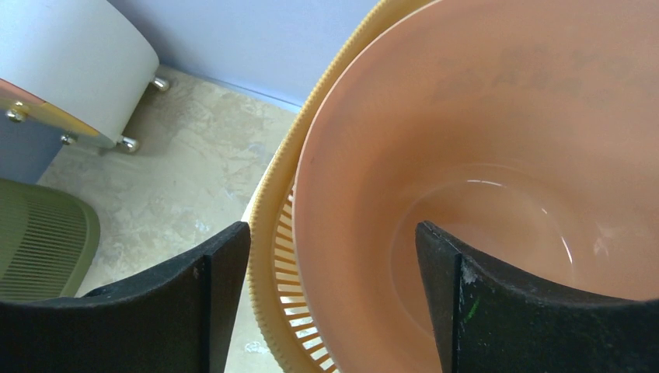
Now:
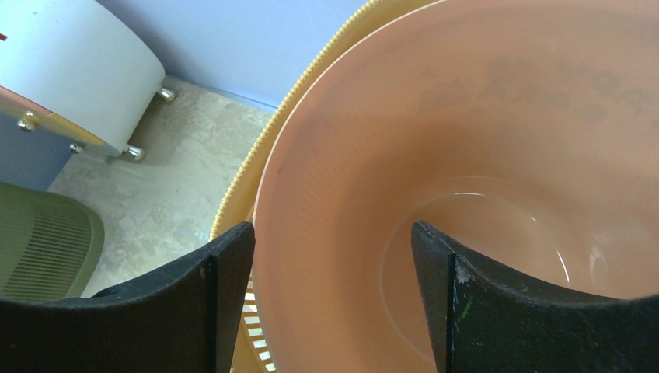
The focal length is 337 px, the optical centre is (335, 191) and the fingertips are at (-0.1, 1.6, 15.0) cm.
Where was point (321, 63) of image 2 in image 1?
[347, 53]
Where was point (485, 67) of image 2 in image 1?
[500, 55]
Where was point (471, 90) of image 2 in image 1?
[484, 78]
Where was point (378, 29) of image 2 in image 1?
[403, 18]
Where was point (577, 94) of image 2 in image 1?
[589, 79]
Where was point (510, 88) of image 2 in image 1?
[522, 75]
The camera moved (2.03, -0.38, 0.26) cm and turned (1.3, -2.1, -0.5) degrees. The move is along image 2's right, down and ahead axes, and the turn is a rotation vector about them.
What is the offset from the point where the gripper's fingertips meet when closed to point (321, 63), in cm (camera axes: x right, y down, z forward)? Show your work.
Match in image 1: (347, 53)
Lens distortion: small
Without the rotation = (347, 53) rotated by (-1.3, 2.1, 0.5) degrees = (360, 62)
Parallax in x = 360 - 321 = 39 px
Pixels from centre = 360 - 335 = 25 px
Depth = (focal length × move right - pixels from centre × move ahead) / parallax = (337 × 2.03 - 25 × 0.26) / 39 = (684.11 - 6.5) / 39 = 677.61 / 39 = 17.4 cm
Right of the camera = (x - centre x) × depth / focal length = (321 - 335) × 17.4 / 337 = -0.7 cm
Down from the camera = (y - centre y) × depth / focal length = (63 - 191) × 17.4 / 337 = -6.6 cm
From the fingertips = (right, down, depth) - fingertips = (-0.7, -6.6, 17.4) - (-0.1, 1.6, 15.0) = (-0.6, -8.2, 2.4) cm
Between the fingers? no
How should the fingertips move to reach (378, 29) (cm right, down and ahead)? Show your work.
Match in image 1: (403, 18)
Lens distortion: small
Without the rotation = (403, 18) rotated by (-1.3, 2.1, 0.5) degrees = (417, 27)
Parallax in x = 417 - 378 = 39 px
Pixels from centre = 417 - 335 = 82 px
Depth = (focal length × move right - pixels from centre × move ahead) / parallax = (337 × 2.03 - 82 × 0.26) / 39 = (684.11 - 21.32) / 39 = 662.79 / 39 = 17.0 cm
Right of the camera = (x - centre x) × depth / focal length = (378 - 335) × 17.0 / 337 = 2.2 cm
Down from the camera = (y - centre y) × depth / focal length = (29 - 191) × 17.0 / 337 = -8.2 cm
From the fingertips = (right, down, depth) - fingertips = (2.2, -8.2, 17.0) - (-0.1, 1.6, 15.0) = (2.3, -9.8, 2.0) cm
Between the fingers? no
